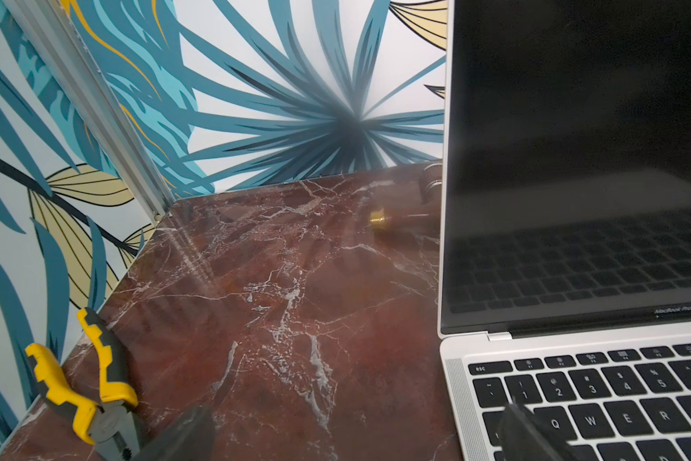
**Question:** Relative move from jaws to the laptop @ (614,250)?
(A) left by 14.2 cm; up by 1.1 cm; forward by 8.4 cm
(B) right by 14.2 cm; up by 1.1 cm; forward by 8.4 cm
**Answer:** (B) right by 14.2 cm; up by 1.1 cm; forward by 8.4 cm

